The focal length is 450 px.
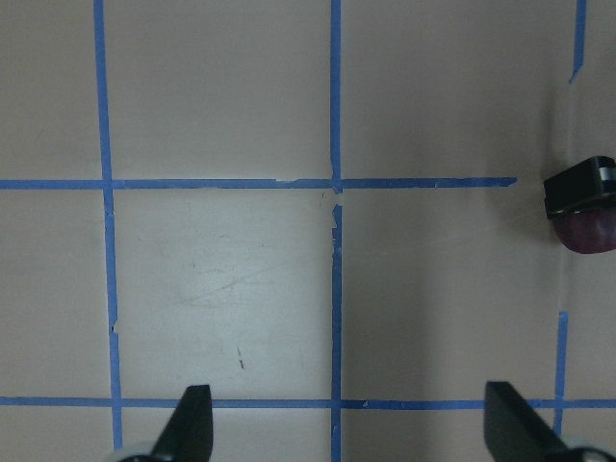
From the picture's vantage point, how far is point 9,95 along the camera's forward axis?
45.4cm

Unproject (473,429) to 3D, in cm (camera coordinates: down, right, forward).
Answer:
(21.3, 17.6, 48.2)

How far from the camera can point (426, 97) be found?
447 mm

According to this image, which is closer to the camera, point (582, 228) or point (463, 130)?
point (582, 228)

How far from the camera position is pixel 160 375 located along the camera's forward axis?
48.2cm

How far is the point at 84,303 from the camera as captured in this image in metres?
0.475

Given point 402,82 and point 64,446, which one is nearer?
point 402,82

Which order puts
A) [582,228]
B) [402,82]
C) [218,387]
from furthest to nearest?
1. [218,387]
2. [402,82]
3. [582,228]

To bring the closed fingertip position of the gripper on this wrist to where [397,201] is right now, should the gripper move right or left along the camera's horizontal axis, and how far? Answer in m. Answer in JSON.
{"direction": "right", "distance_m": 0.076}

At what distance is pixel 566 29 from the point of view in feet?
1.436

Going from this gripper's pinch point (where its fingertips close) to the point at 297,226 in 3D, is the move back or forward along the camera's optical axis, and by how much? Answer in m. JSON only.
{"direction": "forward", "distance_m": 0.303}

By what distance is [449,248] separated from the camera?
0.462 meters

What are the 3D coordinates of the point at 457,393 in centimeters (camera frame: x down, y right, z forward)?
(17.2, 15.7, 47.8)

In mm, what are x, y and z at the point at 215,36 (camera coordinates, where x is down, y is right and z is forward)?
(-196, -95, 445)

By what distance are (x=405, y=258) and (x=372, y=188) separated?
0.081 meters

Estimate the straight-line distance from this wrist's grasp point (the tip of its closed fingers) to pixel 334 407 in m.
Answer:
0.348

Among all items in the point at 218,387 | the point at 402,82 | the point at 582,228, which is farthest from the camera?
the point at 218,387

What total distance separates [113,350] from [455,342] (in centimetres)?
36.6

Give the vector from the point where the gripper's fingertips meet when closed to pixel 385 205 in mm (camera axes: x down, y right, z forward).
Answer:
(-86, 65, 299)

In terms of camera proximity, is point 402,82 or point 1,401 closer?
point 402,82

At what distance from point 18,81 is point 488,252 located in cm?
51.2

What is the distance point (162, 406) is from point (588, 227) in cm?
46.3

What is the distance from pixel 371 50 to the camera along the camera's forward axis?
0.444 meters

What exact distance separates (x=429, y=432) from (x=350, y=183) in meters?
0.282

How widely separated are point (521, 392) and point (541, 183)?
0.729ft

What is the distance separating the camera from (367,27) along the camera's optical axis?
44.2cm

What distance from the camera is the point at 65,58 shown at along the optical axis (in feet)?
1.474
